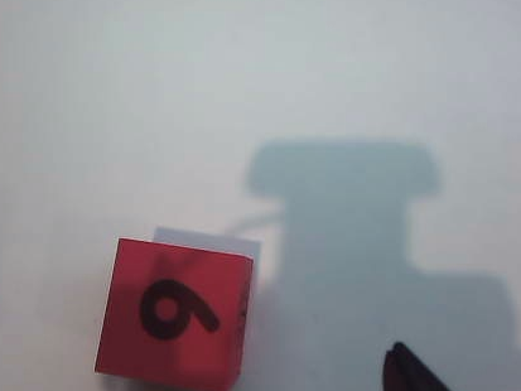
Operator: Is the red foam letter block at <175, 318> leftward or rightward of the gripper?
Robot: left
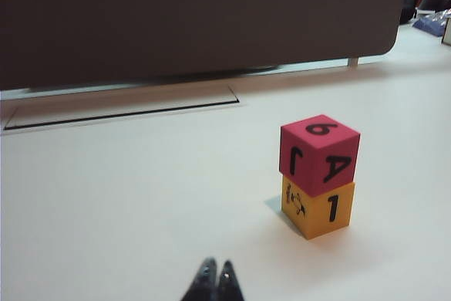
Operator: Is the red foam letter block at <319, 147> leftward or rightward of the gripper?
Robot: right
